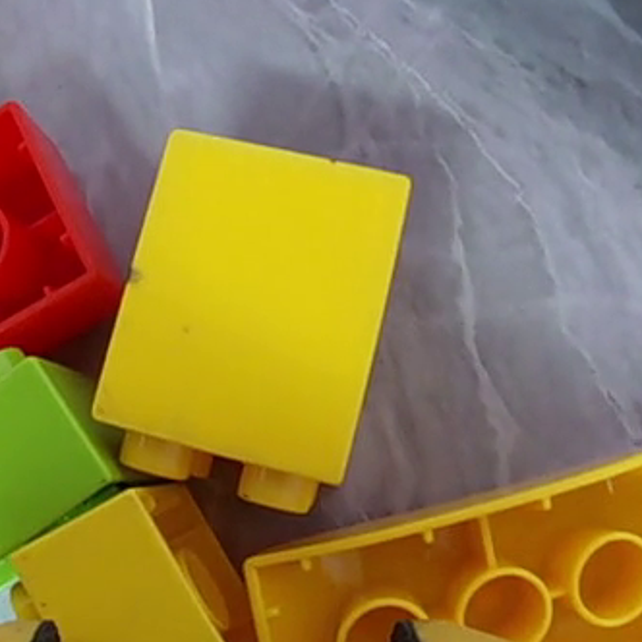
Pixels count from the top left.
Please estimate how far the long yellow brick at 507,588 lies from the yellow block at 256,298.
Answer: around 5.1cm
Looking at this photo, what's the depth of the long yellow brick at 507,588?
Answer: around 9.5cm
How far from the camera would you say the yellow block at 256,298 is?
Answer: around 9.9cm
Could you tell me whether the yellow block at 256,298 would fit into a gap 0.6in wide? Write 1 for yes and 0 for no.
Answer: 0
